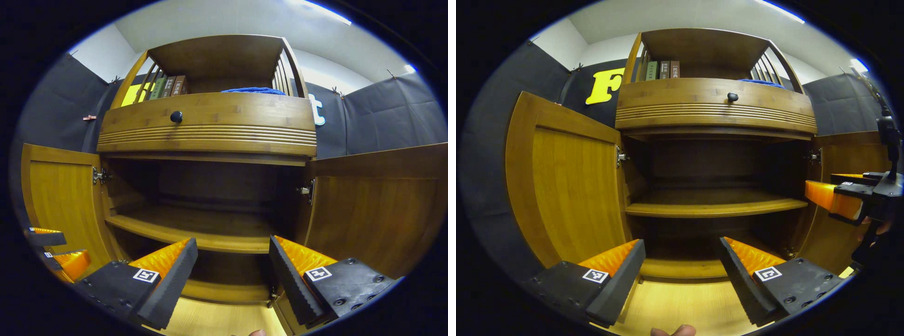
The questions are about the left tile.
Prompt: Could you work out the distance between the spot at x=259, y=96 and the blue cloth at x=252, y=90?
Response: About 116 mm.

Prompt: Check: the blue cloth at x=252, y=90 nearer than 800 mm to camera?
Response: Yes.

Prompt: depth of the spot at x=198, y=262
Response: About 583 mm.

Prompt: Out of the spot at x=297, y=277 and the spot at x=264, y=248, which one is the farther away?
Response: The spot at x=264, y=248.

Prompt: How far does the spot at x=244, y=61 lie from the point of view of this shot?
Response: About 506 mm.

